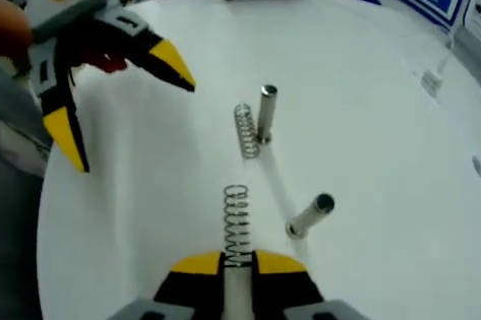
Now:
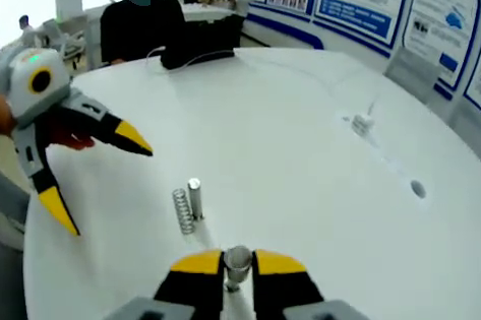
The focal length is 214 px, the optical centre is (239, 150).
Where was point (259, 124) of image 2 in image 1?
[330, 56]
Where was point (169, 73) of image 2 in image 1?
[223, 4]
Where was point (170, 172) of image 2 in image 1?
[229, 89]
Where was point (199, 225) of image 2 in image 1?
[264, 148]
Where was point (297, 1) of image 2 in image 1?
out of view
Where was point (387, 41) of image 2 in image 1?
[448, 16]
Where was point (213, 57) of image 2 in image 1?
out of view
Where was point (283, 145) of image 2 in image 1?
[356, 81]
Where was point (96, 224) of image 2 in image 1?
[130, 143]
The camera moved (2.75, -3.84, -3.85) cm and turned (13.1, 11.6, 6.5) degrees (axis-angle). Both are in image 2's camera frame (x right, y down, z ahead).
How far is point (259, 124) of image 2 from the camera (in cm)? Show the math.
Same point in image 1: (330, 56)
Lens distortion: too large to triangulate
Estimated depth ~ 36.5 cm
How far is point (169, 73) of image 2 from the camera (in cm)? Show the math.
Same point in image 1: (223, 4)
Lens distortion: too large to triangulate
Estimated depth ~ 50.2 cm
